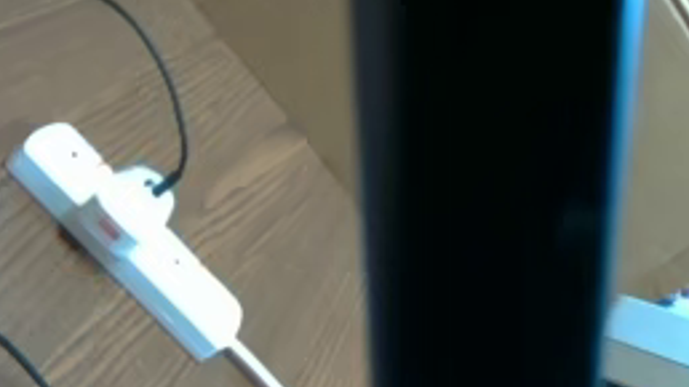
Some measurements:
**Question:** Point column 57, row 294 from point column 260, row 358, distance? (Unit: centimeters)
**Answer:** approx. 18.7 cm

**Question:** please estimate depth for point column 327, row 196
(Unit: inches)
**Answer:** approx. 38.9 in

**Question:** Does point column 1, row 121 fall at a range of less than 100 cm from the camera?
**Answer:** yes

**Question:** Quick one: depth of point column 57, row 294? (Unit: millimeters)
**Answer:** approx. 616 mm

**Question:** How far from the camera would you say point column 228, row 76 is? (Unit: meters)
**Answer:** approx. 0.966 m

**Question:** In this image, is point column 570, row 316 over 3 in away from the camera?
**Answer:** no

